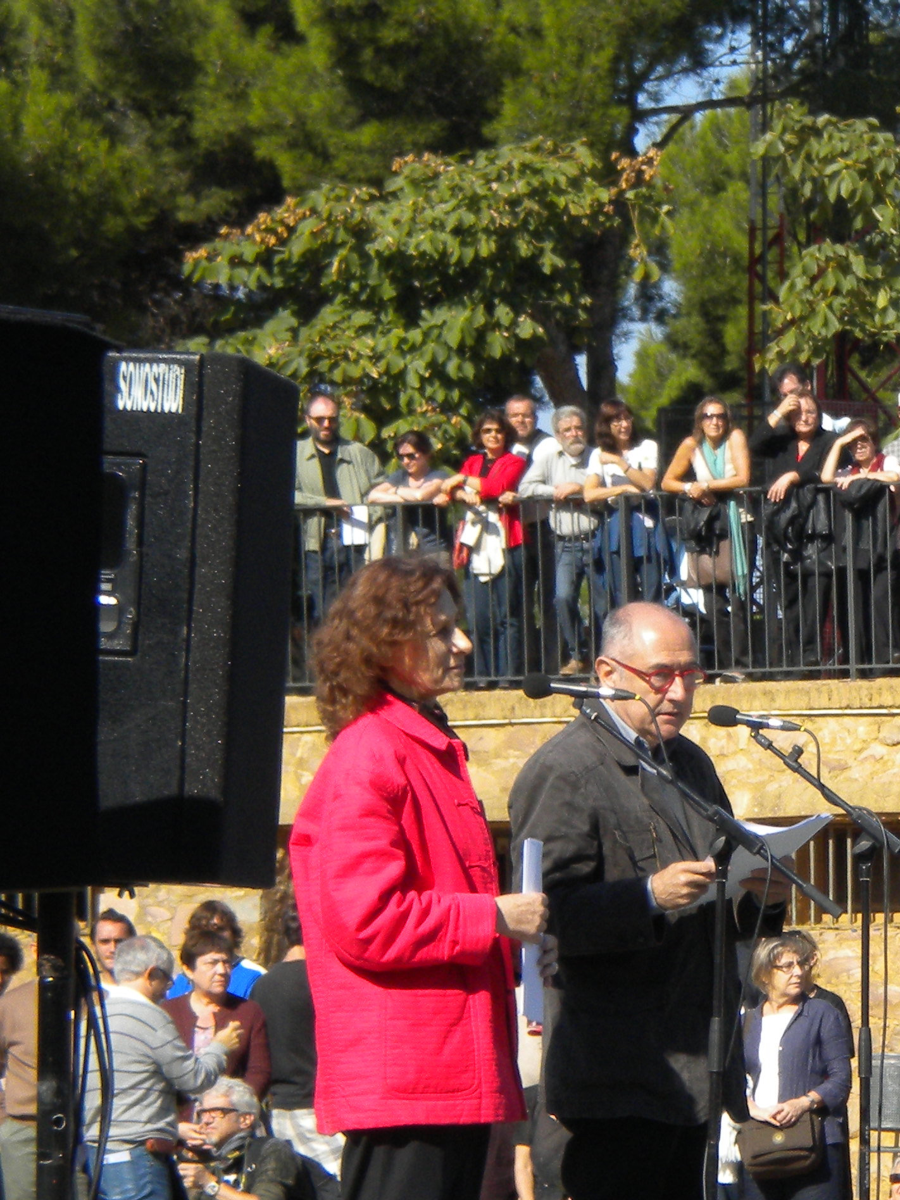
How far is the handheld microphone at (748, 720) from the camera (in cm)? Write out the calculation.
Edge pixels: (706, 716), (800, 725)
True span across the line of sight ≈ 16.7 cm
Span in the image = sqrt((800 - 706)^2 + (725 - 716)^2) = 94 px
Focal length ≈ 6980 px
Distance = focal length * true span / span in the image = 6980 * 16.7 / 94 = 1240.1 cm
